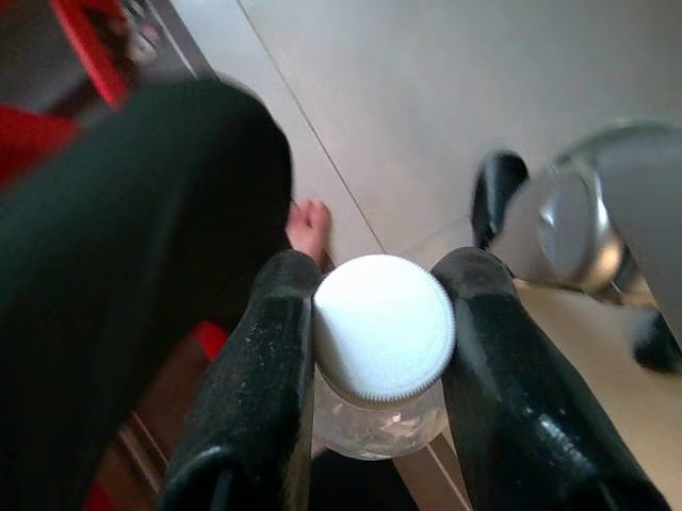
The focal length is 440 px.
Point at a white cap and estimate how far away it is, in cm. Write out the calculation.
Position in the image: (385, 318)
Edge pixels: (384, 256), (384, 407)
Apparent span = 407 − 256 = 151 px
Real span ≈ 2.8 cm
Depth = focal length × real span ÷ apparent span = 440 × 2.8 ÷ 151 = 8.2 cm
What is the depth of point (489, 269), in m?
0.09
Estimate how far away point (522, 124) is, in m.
0.60
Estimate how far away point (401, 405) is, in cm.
7.8
